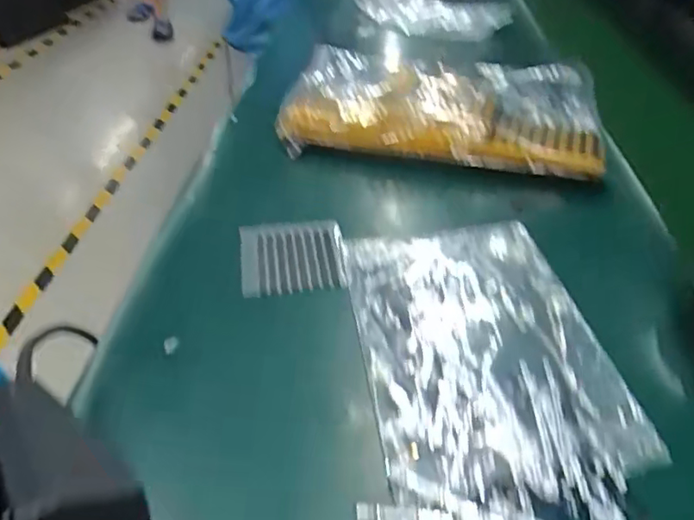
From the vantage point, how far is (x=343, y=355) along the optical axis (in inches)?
12.31

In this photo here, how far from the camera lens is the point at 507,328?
0.323m

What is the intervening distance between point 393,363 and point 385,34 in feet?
2.123

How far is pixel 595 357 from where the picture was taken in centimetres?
30.2

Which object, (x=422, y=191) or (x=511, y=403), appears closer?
(x=511, y=403)

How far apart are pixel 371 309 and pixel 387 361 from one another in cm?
4.3

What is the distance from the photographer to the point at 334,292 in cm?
35.7

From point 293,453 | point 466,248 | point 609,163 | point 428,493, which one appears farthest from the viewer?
point 609,163

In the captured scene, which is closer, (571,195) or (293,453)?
(293,453)

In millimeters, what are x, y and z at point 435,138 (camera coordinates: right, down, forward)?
(71, -98, 462)

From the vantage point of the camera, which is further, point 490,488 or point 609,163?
point 609,163

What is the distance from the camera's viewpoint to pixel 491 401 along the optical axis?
10.89 inches

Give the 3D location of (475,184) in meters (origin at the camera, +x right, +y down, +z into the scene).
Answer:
(0.103, -0.061, 0.458)

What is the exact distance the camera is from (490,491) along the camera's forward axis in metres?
0.246

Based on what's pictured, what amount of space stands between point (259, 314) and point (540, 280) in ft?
0.563

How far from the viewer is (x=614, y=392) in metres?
0.280

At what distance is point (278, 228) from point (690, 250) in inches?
10.71

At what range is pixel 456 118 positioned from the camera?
45.9cm

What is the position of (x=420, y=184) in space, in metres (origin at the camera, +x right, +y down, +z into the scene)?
(0.060, -0.062, 0.470)

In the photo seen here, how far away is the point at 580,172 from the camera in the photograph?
43.6 centimetres

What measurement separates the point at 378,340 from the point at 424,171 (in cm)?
19.5

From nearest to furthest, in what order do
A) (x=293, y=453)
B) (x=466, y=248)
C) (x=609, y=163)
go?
(x=293, y=453) < (x=466, y=248) < (x=609, y=163)

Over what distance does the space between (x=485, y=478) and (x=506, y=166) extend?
0.271 meters
